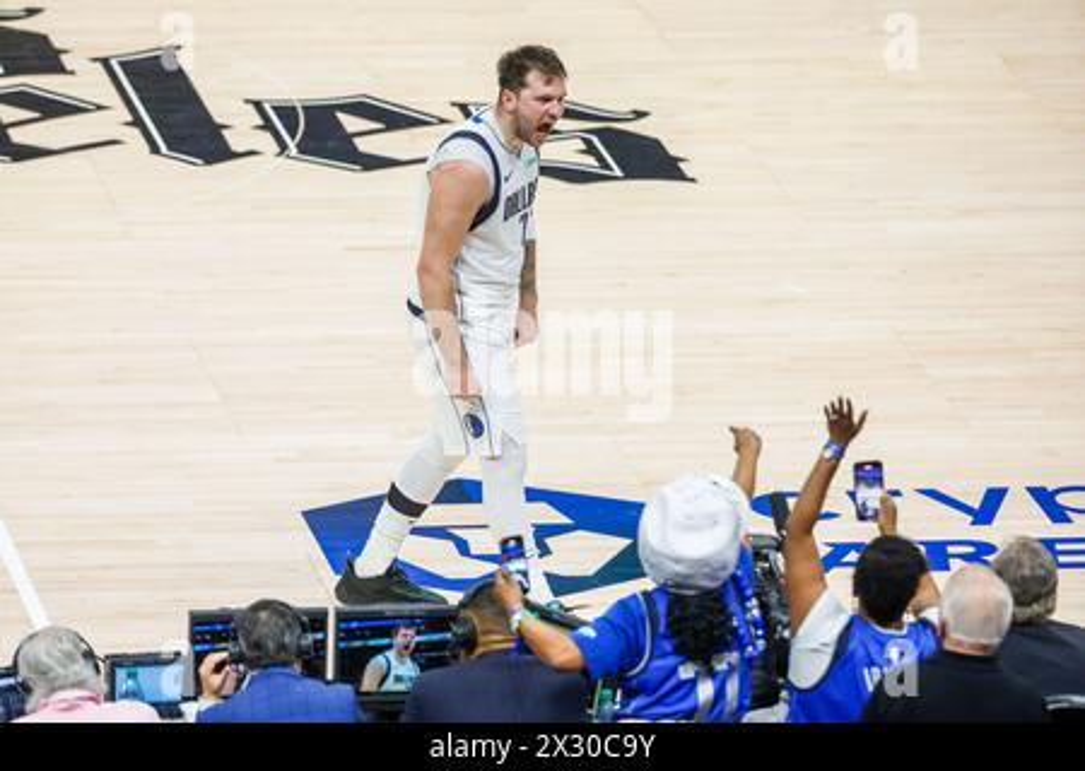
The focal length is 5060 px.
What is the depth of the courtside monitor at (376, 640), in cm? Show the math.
Opposite edges: (334, 646), (451, 646)
True size ≈ 34.6 cm
Size in pixels = 451 − 334 = 117 px
Depth = focal length × true size ÷ size in pixels = 5060 × 34.6 ÷ 117 = 1496.4 cm
